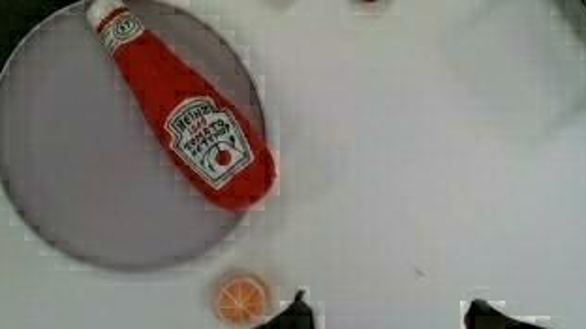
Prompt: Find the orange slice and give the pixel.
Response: (241, 299)

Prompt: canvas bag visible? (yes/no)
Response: No.

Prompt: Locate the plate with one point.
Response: (72, 177)

